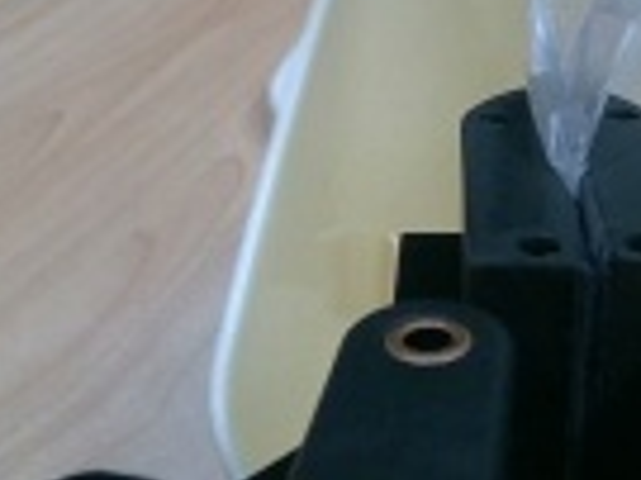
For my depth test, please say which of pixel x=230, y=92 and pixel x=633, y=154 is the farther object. pixel x=230, y=92
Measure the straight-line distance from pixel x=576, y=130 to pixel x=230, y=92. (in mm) 282
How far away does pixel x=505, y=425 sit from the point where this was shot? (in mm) 66
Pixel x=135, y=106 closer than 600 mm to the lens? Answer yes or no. Yes
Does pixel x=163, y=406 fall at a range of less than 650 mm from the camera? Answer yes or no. Yes
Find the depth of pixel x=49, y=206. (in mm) 342
